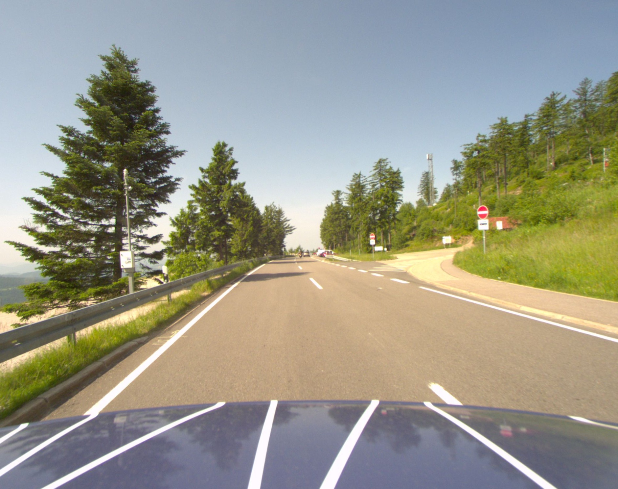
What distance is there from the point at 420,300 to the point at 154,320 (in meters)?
7.44

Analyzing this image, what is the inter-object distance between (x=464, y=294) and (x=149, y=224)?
14401 millimetres

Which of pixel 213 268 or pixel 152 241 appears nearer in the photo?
pixel 152 241

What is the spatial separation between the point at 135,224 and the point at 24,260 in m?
4.50

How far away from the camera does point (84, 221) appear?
11.4 m

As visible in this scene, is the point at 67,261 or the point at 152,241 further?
the point at 152,241

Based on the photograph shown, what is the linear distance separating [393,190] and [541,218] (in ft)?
201

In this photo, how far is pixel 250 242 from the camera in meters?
49.4

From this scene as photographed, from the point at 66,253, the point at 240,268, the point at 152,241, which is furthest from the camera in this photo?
the point at 240,268

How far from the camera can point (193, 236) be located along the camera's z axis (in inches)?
950

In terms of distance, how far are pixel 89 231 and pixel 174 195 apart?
5.06 m

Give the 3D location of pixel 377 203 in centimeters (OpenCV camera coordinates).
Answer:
(1405, -888, 6720)

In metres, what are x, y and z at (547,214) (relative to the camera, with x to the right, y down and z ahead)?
(14.74, -1.86, 20.86)

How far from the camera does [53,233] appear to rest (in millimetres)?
11540

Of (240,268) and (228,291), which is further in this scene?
(240,268)

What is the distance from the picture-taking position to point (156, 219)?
48.0 ft

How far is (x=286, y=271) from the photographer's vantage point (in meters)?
21.5

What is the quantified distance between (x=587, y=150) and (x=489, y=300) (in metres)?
109

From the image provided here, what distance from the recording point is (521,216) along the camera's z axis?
21.4 m

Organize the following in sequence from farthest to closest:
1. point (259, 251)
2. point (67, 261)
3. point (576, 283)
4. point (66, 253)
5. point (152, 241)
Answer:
point (259, 251) → point (152, 241) → point (66, 253) → point (67, 261) → point (576, 283)

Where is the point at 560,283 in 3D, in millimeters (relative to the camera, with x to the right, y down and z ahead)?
(7091, 1127, 9482)

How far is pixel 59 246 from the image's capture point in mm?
11410

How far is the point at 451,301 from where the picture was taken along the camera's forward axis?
29.9 feet
